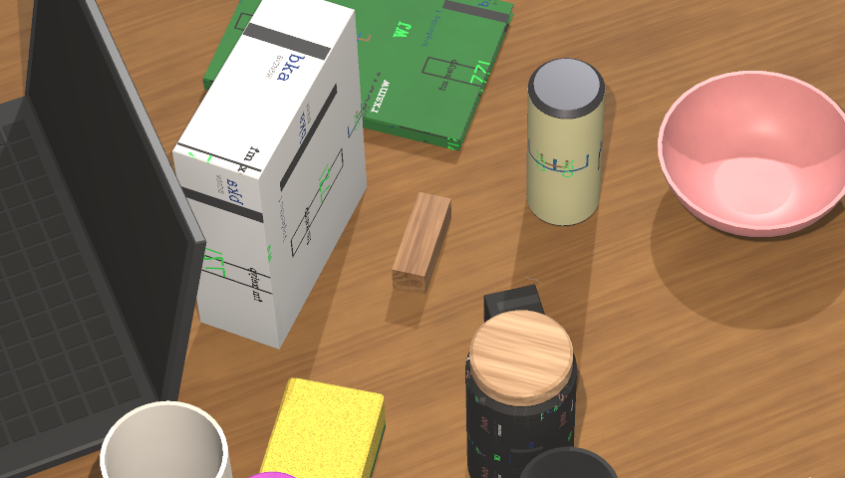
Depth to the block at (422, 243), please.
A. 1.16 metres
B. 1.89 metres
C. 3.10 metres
B. 1.89 metres
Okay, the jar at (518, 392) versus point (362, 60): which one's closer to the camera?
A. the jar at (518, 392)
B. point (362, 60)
A. the jar at (518, 392)
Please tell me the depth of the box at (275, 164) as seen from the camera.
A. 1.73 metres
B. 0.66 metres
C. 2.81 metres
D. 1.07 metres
A. 1.73 metres
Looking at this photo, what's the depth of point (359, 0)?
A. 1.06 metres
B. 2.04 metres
B. 2.04 metres
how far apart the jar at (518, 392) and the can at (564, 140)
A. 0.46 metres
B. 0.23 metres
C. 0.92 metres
B. 0.23 metres
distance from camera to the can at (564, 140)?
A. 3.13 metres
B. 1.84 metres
B. 1.84 metres
